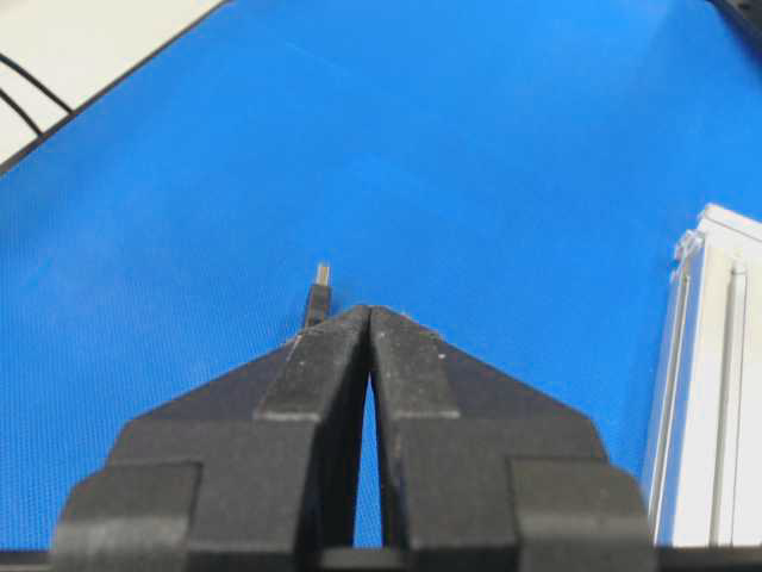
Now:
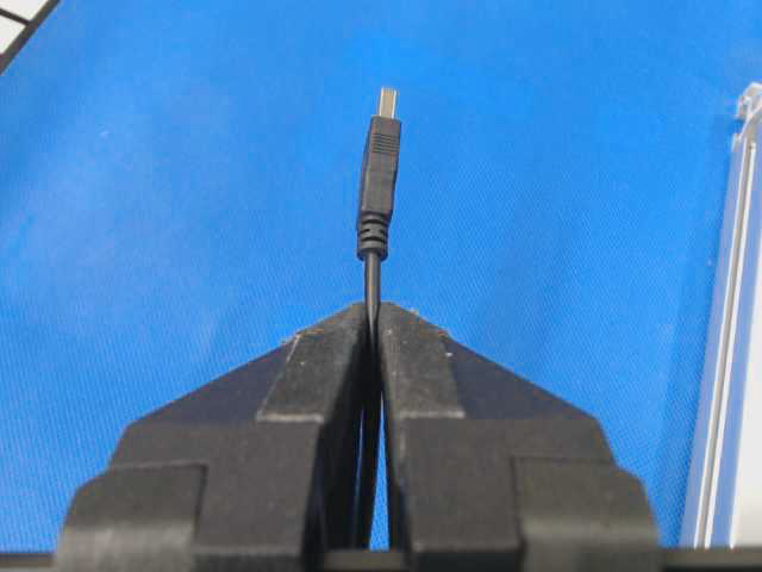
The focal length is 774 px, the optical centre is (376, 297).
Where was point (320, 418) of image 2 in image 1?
on the gripper
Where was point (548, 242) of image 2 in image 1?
[510, 336]
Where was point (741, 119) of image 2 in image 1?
[678, 260]
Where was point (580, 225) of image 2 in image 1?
[539, 326]
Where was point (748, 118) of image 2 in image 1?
[683, 257]
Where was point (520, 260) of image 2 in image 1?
[485, 347]
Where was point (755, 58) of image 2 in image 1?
[691, 218]
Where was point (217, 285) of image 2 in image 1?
[213, 333]
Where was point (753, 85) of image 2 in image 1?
[688, 232]
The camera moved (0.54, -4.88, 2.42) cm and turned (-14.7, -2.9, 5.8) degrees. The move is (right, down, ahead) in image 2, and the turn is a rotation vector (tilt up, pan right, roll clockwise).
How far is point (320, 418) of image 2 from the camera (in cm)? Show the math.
In image 1: it moves with the camera, so can't triangulate
Depth ≈ 9.4 cm
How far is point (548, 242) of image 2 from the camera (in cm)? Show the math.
In image 1: (510, 336)
Lens distortion: small
Corrected for the turn = (510, 336) rotated by (14.7, 2.9, -5.8) degrees = (548, 118)
Parallax in y = 118 - 242 = -124 px
Pixels from centre = 118 - 297 = -179 px
Depth = (focal length × move down - pixels from centre × move ahead) / parallax = (774 × (-4.88) - (-179) × 2.42) / (-124) = (-3777.12 - (-433.18)) / (-124) = -3343.94 / (-124) = 27.0 cm
